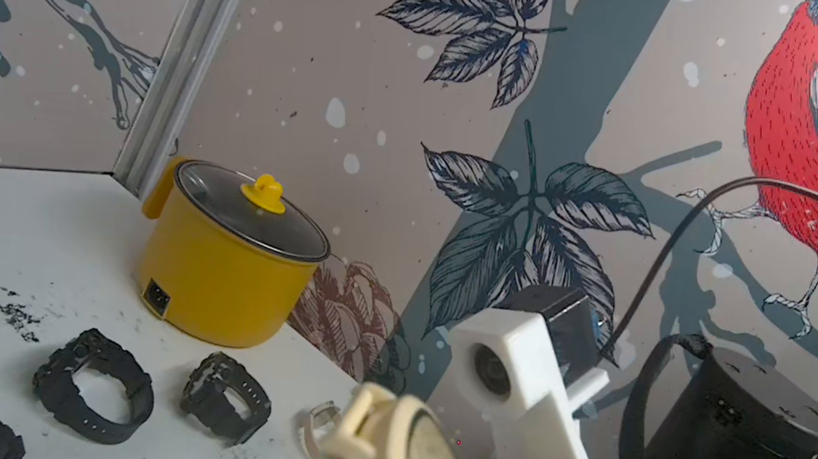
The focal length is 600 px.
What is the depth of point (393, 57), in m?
0.716
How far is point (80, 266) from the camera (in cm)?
59.1
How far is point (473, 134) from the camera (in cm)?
69.9
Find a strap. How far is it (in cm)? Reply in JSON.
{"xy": [94, 353], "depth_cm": 44.4}
